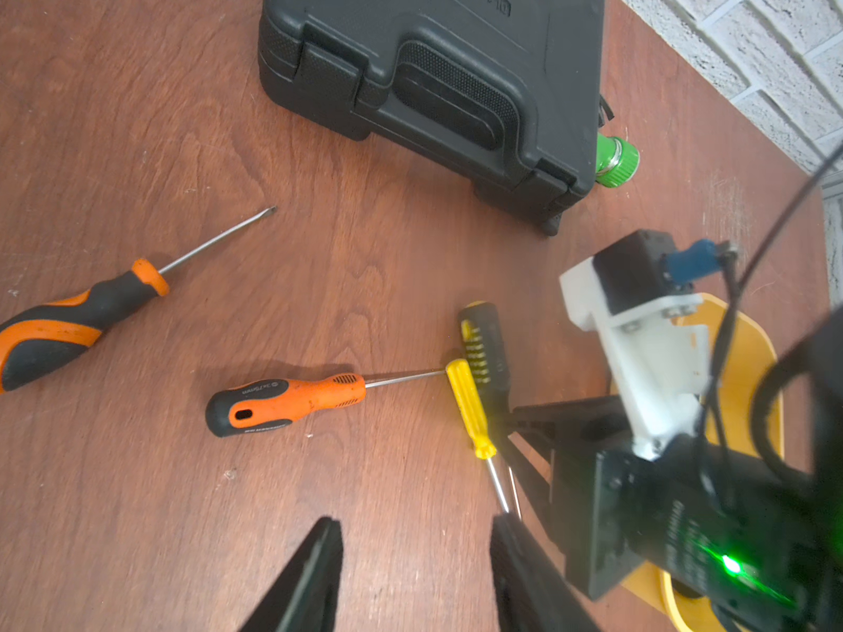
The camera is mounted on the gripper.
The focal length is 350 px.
If a robot used the yellow screwdriver at 457,369's position as its estimate of where the orange screwdriver at 257,406 is, which way would that estimate be off in the image, left or right?

Right

Turning the picture a quarter turn clockwise, is the orange screwdriver at 257,406 then above or below the yellow screwdriver at 457,369?

Above

